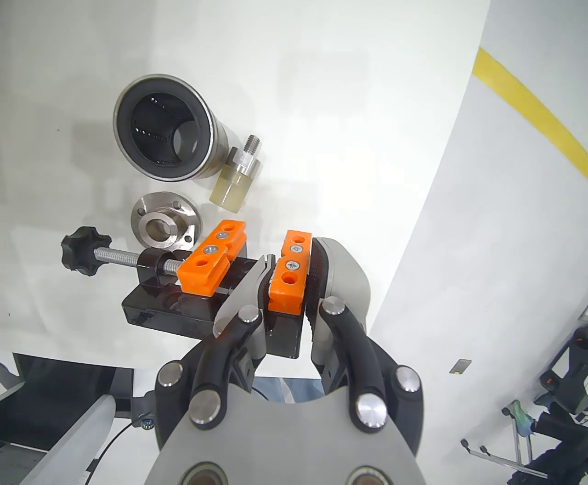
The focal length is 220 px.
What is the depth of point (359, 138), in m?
0.195
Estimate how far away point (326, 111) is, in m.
0.183
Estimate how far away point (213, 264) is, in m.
0.108
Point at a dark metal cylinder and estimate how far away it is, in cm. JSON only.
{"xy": [168, 133], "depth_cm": 15.0}
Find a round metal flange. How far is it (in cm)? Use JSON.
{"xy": [164, 219], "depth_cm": 17.3}
